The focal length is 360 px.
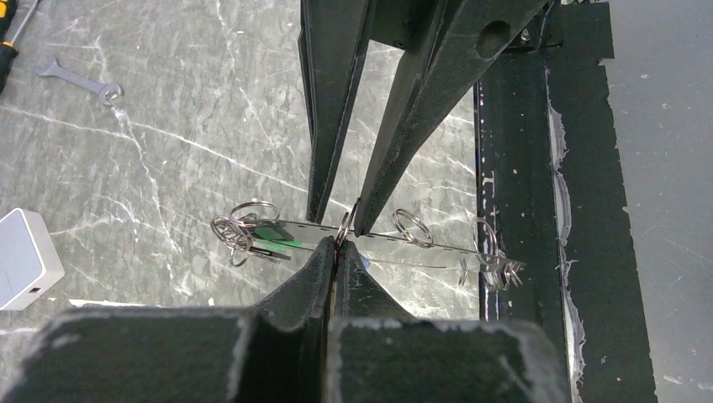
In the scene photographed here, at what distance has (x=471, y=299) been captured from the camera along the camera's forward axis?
31.0 centimetres

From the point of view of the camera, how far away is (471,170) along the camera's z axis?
0.34 meters

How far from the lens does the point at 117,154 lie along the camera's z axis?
44.2cm

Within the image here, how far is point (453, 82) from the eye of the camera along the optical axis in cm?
9.9

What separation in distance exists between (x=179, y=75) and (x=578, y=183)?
46.4 centimetres

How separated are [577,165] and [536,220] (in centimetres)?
6.2

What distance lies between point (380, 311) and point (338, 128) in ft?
0.19

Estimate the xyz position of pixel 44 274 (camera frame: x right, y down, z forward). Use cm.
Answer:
(-33.8, 7.7, 38.9)

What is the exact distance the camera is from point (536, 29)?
14.10 inches

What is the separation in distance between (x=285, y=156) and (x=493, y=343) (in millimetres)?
373

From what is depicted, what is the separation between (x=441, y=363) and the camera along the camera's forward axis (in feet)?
0.10

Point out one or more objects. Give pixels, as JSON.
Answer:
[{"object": "small split ring", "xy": [344, 228]}, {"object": "green key", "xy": [277, 243]}]

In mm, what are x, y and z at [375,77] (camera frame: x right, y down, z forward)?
(22, -137, 393)

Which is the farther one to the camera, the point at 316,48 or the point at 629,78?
the point at 629,78

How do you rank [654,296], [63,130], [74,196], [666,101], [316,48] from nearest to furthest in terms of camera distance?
[316,48] < [654,296] < [666,101] < [74,196] < [63,130]

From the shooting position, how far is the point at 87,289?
1.296ft

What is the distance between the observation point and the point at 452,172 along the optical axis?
345 millimetres

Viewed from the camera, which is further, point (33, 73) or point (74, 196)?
point (33, 73)
